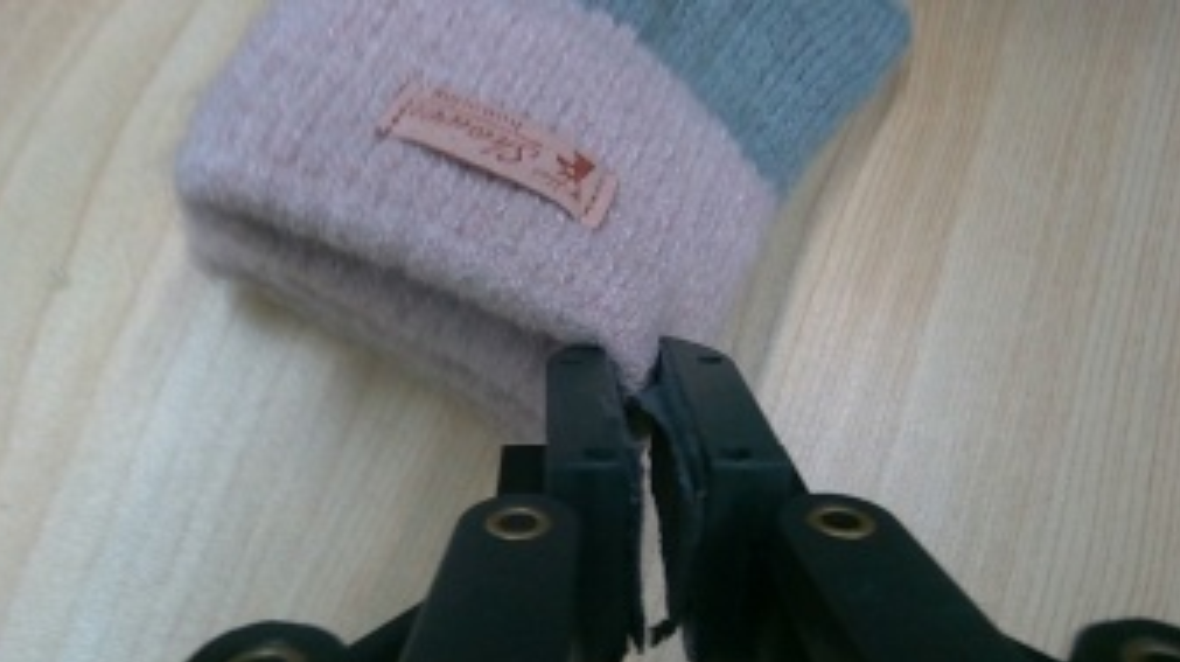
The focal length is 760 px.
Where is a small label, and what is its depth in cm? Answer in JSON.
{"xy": [435, 117], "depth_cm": 10.6}
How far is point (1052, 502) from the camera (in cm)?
14.0
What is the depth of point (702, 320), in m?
0.109
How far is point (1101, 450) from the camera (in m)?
0.144
